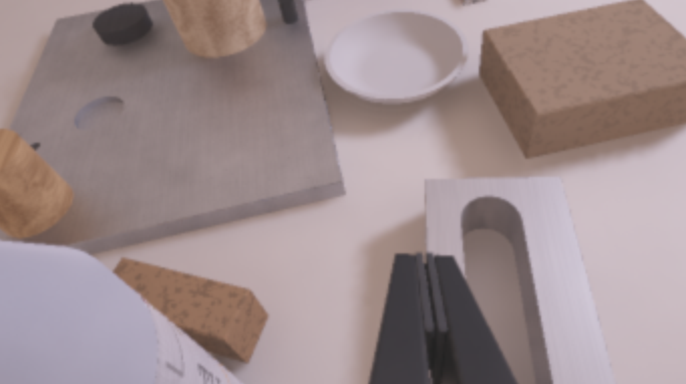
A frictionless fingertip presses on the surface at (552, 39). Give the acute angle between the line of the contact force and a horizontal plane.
roughly 90 deg
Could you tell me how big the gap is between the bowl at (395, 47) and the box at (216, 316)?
roughly 0.110 m
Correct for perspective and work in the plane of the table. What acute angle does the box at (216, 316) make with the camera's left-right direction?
roughly 18 deg
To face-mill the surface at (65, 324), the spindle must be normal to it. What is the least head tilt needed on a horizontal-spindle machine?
roughly 25 deg
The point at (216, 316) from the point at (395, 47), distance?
roughly 0.181 m
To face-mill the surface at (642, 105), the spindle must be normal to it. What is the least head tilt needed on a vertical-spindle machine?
roughly 90 deg
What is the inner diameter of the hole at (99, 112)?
roughly 0.027 m
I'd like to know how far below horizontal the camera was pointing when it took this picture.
roughly 53 deg
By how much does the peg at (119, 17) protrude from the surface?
roughly 0.010 m
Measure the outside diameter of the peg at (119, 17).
roughly 0.034 m
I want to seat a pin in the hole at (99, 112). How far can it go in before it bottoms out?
roughly 0.004 m
